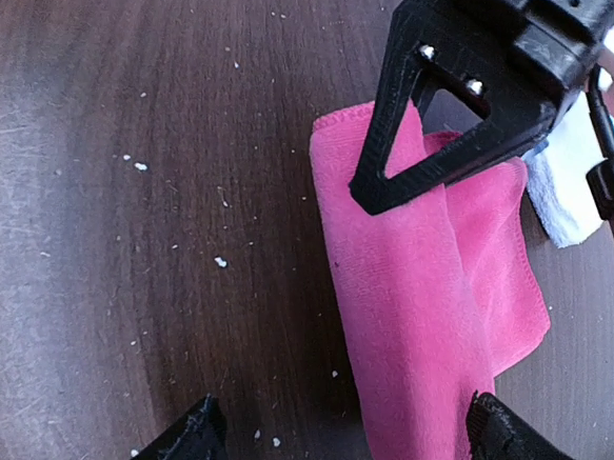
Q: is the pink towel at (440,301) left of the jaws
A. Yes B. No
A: B
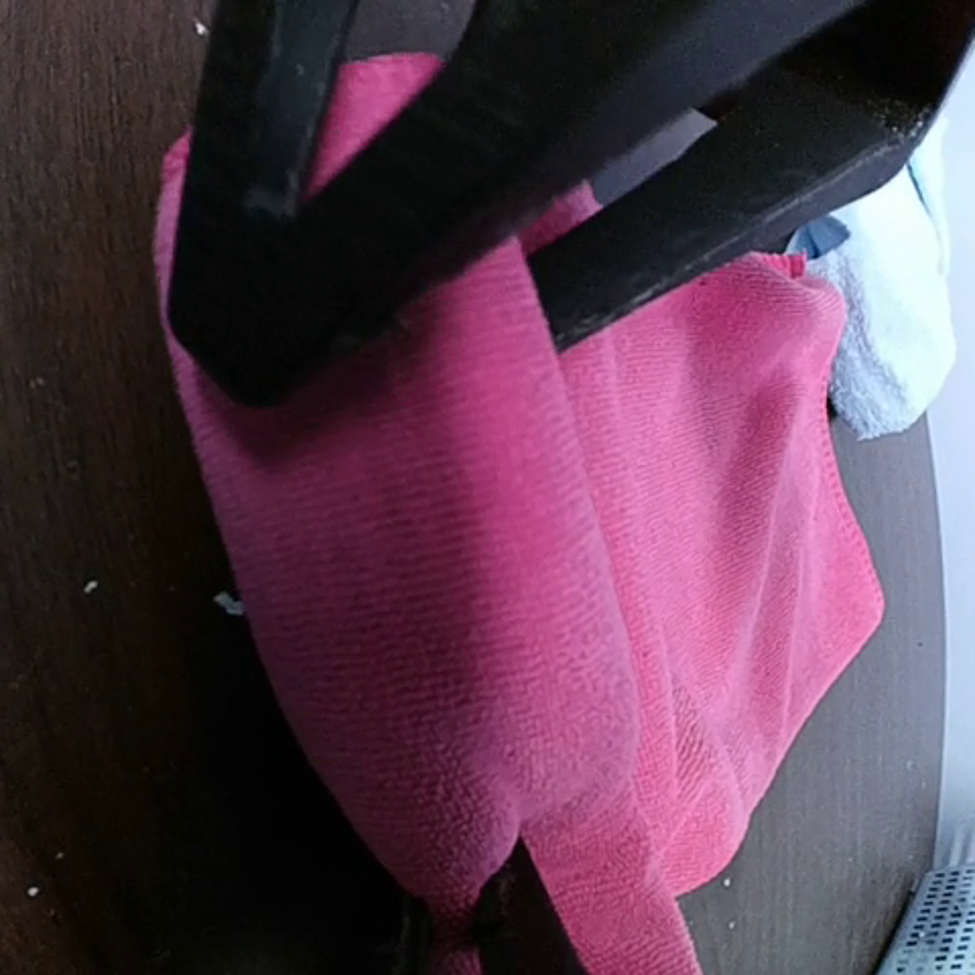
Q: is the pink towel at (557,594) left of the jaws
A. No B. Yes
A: A
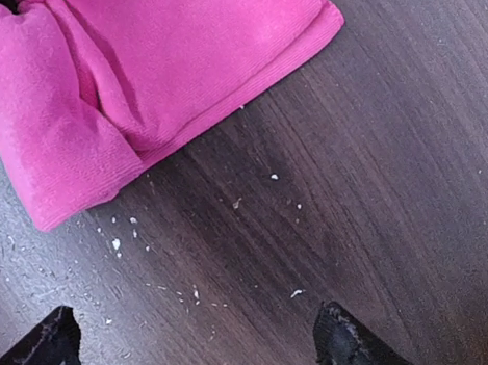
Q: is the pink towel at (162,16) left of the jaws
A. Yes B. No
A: A
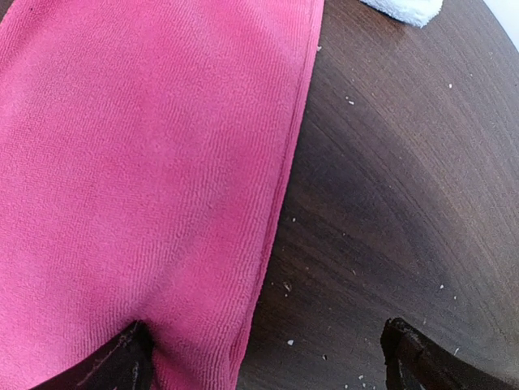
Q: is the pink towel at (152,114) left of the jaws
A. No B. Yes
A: B
